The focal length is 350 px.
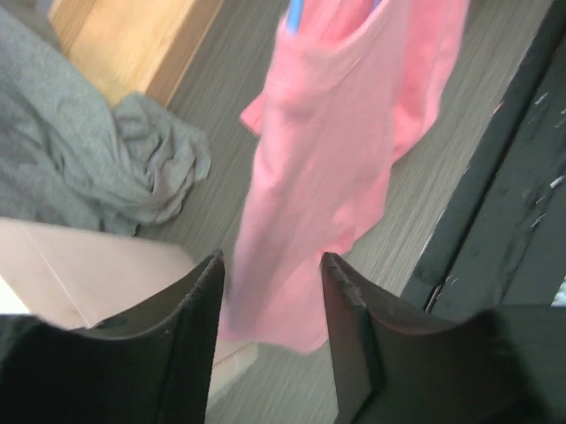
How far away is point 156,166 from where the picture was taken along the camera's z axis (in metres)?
0.438

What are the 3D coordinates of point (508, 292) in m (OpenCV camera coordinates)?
(0.244, 0.086, 0.372)

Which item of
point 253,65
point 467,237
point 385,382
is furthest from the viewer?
point 253,65

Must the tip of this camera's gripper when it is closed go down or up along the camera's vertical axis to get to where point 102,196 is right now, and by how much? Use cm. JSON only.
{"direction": "up", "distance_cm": 3.9}

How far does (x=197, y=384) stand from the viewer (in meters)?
0.097

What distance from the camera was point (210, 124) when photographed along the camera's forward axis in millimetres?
492

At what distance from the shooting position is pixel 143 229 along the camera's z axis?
1.594 ft

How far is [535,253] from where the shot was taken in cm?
37.3

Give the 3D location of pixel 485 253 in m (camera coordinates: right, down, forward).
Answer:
(0.225, 0.045, 0.385)

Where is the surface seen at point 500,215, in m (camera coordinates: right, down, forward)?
(0.244, 0.002, 0.388)

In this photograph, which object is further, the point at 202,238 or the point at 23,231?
the point at 202,238

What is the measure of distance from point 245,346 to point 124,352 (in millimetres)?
365

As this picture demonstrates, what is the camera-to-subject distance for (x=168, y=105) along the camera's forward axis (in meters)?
0.513

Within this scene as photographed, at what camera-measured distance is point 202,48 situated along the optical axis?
0.517 meters

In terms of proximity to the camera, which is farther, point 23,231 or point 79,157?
point 79,157

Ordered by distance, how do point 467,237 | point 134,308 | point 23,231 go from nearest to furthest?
point 134,308 → point 23,231 → point 467,237

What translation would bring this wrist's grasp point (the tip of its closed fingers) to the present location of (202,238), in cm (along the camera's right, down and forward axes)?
(-10.6, 1.4, 31.7)

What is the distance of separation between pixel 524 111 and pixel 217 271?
17.37 inches

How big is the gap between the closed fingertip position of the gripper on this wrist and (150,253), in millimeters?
278

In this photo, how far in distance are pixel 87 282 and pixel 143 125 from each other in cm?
26.5

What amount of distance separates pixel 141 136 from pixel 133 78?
13.8 centimetres

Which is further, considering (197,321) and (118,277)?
(118,277)

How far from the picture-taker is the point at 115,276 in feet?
0.960

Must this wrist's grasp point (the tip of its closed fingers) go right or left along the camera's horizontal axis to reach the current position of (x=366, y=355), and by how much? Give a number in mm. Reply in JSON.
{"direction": "right", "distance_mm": 22}

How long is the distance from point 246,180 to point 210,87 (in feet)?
0.505

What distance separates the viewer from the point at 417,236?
1.332ft

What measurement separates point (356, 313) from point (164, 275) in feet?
1.052
